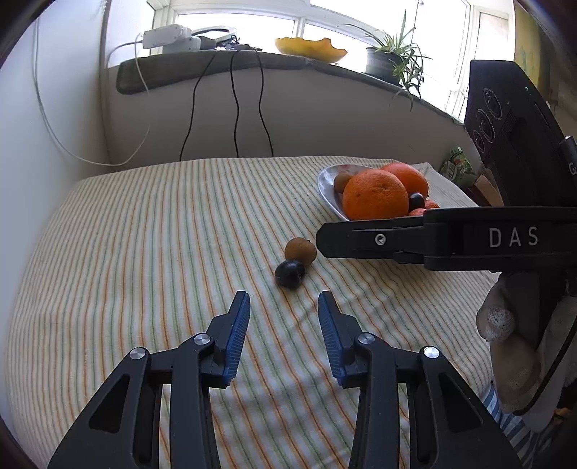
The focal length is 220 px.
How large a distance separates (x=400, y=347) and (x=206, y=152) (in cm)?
49.7

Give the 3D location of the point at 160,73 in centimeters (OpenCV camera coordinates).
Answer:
(-25.3, -34.1, 30.2)

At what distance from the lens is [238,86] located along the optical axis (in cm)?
37.6

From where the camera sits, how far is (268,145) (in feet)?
1.686

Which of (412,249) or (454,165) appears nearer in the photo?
(412,249)

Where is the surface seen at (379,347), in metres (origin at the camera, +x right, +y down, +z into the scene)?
(0.035, 0.040, 0.070)

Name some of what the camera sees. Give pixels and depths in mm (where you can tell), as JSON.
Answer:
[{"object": "striped cloth", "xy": [162, 235], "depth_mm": 197}, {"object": "dark plum", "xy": [289, 274], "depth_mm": 167}, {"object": "potted plant", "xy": [390, 61]}, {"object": "small brown fruit", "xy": [300, 251], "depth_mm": 184}]

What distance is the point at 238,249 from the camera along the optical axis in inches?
7.90

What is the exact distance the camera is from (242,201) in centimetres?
25.4

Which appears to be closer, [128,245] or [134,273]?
[134,273]

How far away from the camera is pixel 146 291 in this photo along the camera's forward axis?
0.494 ft

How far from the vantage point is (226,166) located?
309 millimetres

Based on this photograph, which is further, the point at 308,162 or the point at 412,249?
the point at 308,162

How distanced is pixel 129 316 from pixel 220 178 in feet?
0.680

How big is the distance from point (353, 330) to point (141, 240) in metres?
0.202

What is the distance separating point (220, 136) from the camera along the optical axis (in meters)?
0.438

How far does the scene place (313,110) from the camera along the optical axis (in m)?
0.478

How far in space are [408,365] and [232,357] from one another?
2.63 inches
